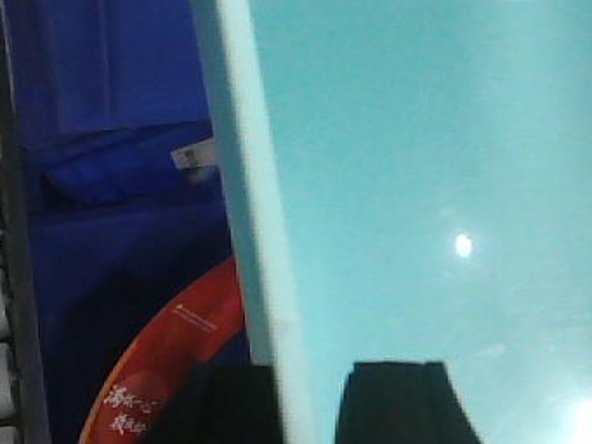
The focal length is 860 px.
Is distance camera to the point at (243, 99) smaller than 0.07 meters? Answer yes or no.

No.

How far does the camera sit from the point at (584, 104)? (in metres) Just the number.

0.222

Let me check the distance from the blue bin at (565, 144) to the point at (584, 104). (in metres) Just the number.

0.012

